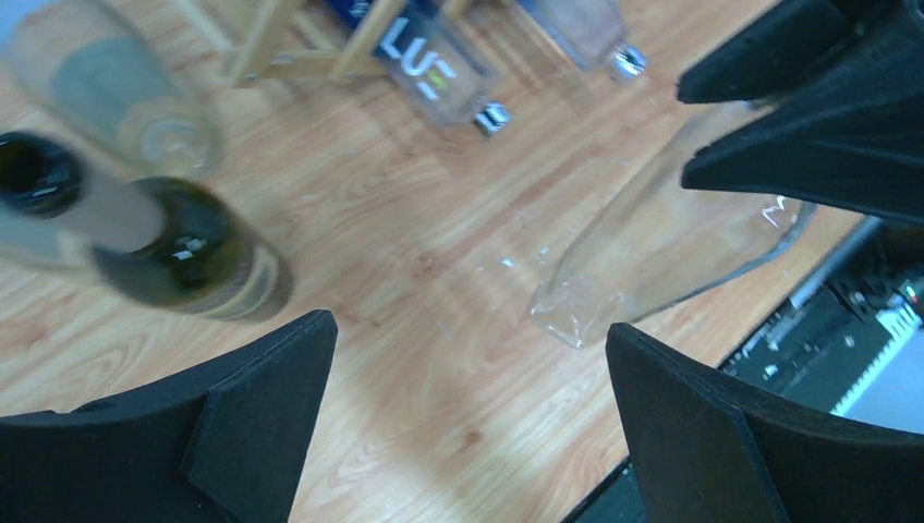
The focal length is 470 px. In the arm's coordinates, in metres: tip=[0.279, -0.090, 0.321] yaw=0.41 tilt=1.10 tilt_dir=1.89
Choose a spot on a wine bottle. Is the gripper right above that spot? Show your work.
Wine bottle: pixel (181, 256)
Going straight down, the gripper lands at: (418, 354)
Error right in the picture ≈ -0.133 m
Error up in the picture ≈ 0.040 m
Picture right, in the arm's axes = (cos(yaw), sin(yaw)) = (cos(0.41), sin(0.41)) = (0.917, 0.399)
Picture up, in the arm's axes = (-sin(yaw), cos(yaw)) = (-0.399, 0.917)
Move = error right · picture right + error up · picture up = -0.133 · (0.917, 0.399) + 0.040 · (-0.399, 0.917) = (-0.138, -0.016) m
Target = tip + move = (0.279, -0.090) + (-0.138, -0.016) = (0.141, -0.106) m
Length of the move = √((-0.138)² + (-0.016)²) = 0.139 m
Lined up (within 0.02 m)? 0.139 ≥ 0.02, so no
